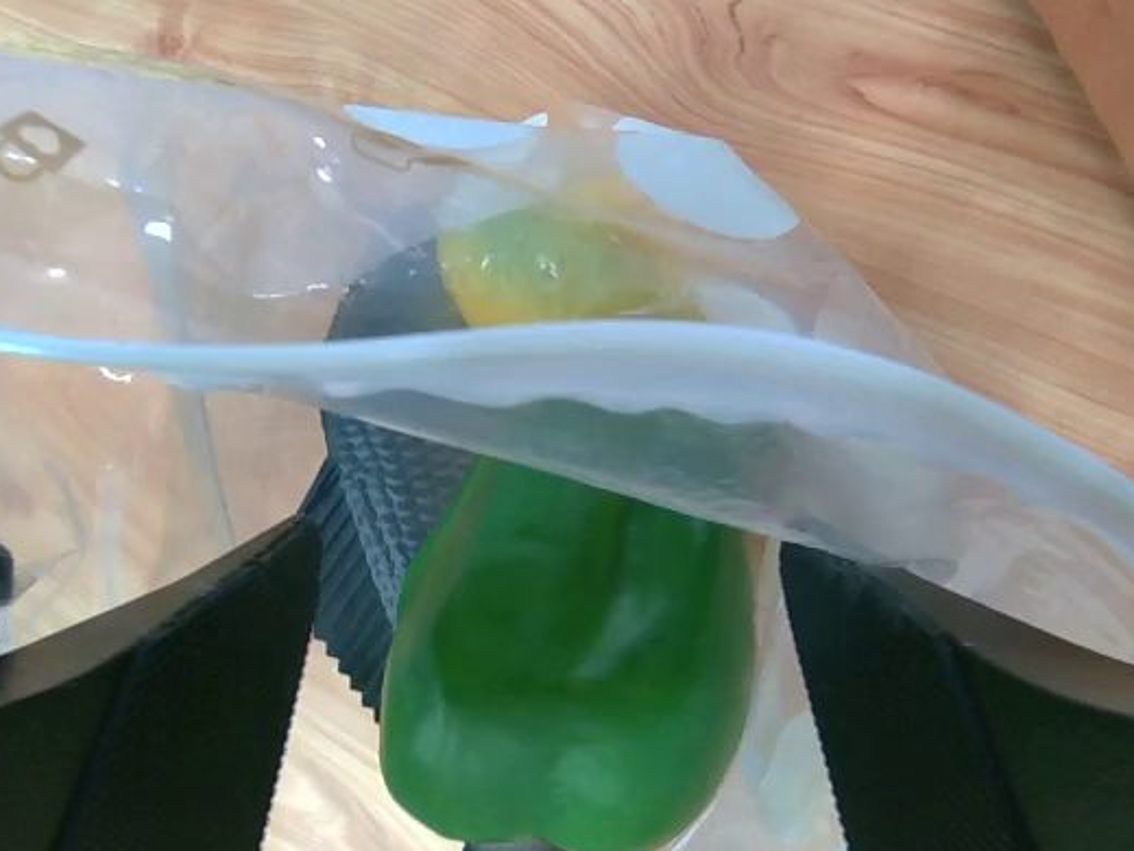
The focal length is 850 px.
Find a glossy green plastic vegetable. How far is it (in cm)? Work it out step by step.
Pixel: (570, 681)
Edges: (397, 630), (744, 717)
Size in pixels = √((744 - 397)² + (717 - 630)²) = 358 px
Actual size ≈ 6.7 cm
Depth = focal length × actual size / size in pixels = 850 × 6.7 / 358 = 15.9 cm
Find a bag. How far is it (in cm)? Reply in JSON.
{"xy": [118, 249], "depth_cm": 29.4}
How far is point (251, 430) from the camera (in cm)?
28.5
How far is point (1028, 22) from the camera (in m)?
0.237
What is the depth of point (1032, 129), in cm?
23.4
